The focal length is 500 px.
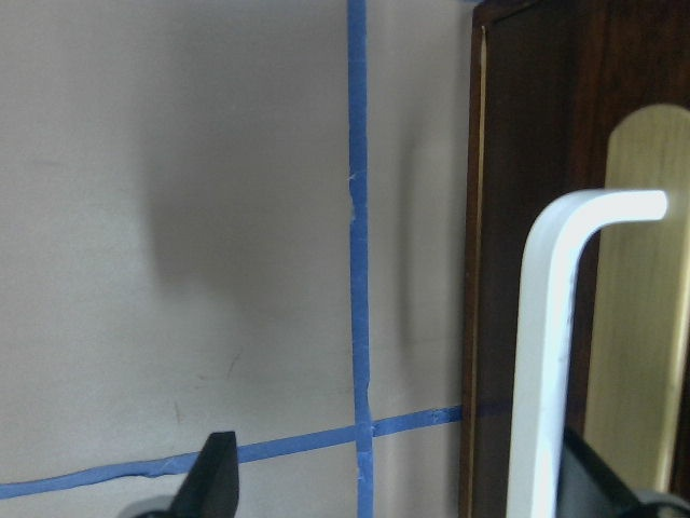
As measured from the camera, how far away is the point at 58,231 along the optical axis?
0.746 ft

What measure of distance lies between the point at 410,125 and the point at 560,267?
0.487 ft

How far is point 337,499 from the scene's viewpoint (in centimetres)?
29.4

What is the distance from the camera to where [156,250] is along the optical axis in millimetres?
241

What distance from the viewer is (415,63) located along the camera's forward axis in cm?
26.1

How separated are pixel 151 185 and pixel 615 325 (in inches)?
7.93

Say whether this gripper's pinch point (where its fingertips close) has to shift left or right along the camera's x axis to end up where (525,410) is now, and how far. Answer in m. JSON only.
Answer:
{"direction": "right", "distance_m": 0.040}

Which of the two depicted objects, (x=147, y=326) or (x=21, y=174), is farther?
(x=147, y=326)

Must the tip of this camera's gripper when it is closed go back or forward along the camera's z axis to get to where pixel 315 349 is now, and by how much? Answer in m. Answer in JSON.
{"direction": "forward", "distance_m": 0.113}

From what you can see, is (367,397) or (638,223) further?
(367,397)

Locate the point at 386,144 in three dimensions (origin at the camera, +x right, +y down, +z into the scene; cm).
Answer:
(2.0, -6.2, 26.4)

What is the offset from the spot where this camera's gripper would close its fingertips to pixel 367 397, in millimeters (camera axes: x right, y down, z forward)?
(-1, 21, 127)

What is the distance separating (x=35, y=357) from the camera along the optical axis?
23.4 cm

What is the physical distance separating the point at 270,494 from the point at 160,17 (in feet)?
0.821

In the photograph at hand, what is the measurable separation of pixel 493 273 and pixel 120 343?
192mm

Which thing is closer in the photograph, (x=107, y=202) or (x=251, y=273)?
(x=107, y=202)

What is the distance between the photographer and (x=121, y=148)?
22.9 cm

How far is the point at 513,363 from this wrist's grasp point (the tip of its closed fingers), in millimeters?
116

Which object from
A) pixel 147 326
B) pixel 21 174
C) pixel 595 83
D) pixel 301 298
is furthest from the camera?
pixel 301 298

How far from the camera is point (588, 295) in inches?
6.75

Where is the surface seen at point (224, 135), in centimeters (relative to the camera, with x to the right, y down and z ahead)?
(-5.9, -6.0, 24.1)

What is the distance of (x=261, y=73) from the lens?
240 mm

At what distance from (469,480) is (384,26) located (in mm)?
262

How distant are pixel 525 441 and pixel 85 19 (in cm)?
23.9

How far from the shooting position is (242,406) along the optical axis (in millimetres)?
267

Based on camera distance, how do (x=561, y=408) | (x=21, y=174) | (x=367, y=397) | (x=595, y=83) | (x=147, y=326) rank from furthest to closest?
(x=367, y=397) > (x=147, y=326) > (x=21, y=174) > (x=595, y=83) > (x=561, y=408)

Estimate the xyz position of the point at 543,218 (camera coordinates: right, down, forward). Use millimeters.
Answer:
(58, -13, 148)
